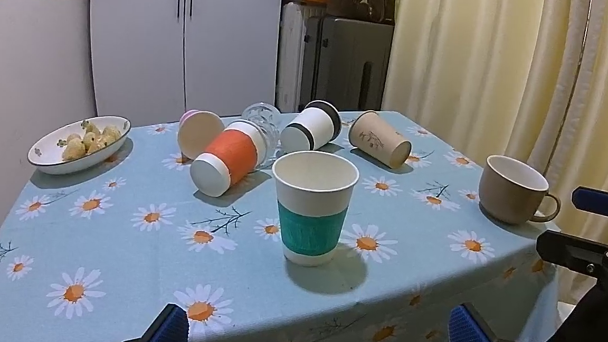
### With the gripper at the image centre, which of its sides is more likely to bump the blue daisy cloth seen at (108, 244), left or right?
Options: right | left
left

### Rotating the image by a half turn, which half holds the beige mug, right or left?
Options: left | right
left

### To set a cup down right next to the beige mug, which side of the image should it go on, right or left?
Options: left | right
right

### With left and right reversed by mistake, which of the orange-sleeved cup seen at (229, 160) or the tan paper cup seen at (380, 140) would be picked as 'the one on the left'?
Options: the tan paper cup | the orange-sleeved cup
the tan paper cup

